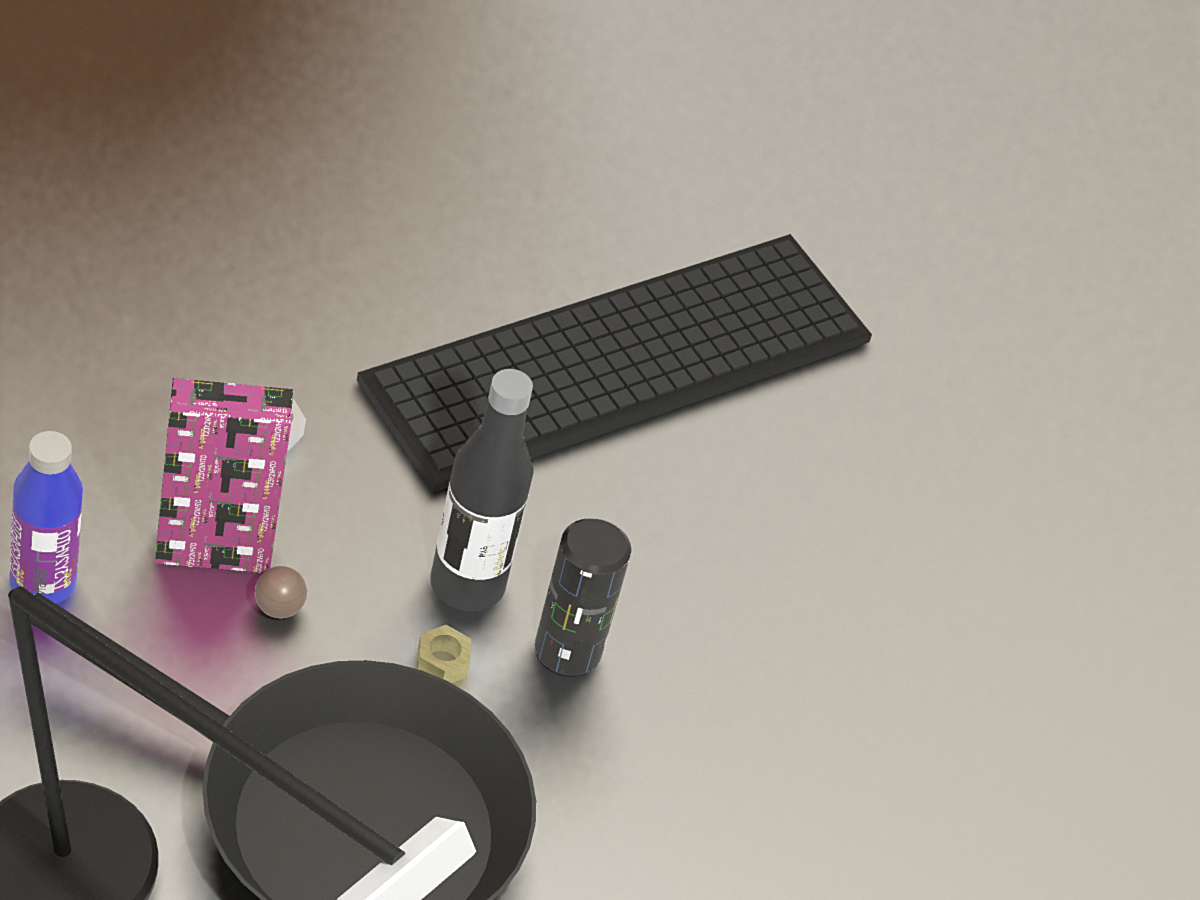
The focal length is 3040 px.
**Question:** the depth at the box near x=223, y=474 (metres)? Leave out the unit.
**Answer:** 2.25

**Question:** Along the viewing direction, how far away is the bottle near x=486, y=501 (metres)? Leave out the unit.
**Answer:** 2.26

**Question:** The pan near x=364, y=763 — depth (metres)? Leave out the unit.
**Answer:** 2.24

**Question:** What's the depth to the ball near x=281, y=592 (metres)? Leave out the unit.
**Answer:** 2.29

**Question:** Is point x=1022, y=634 less than 1 meter out from the lens?
**Answer:** no

**Question:** What distance separates point x=98, y=874 from the camera (metres)? Leave out the unit.
**Answer:** 2.12

